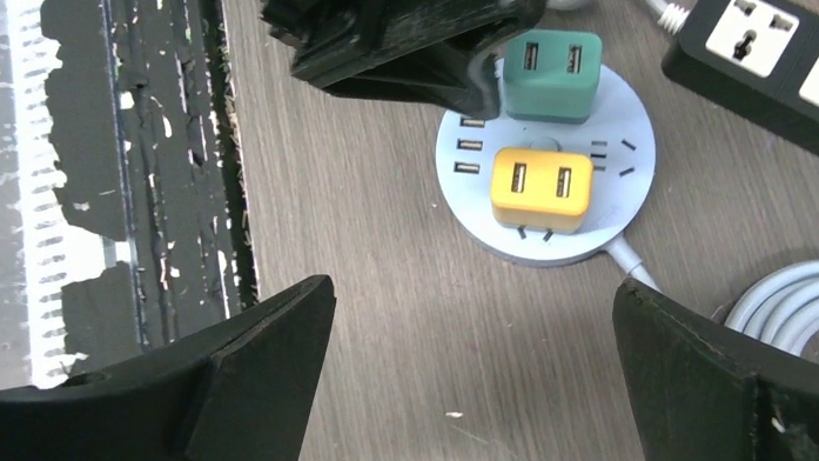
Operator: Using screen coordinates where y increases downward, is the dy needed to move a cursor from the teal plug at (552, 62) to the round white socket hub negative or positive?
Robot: positive
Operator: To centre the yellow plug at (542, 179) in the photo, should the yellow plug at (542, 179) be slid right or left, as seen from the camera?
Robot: left
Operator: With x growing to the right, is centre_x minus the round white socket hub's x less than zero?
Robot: yes
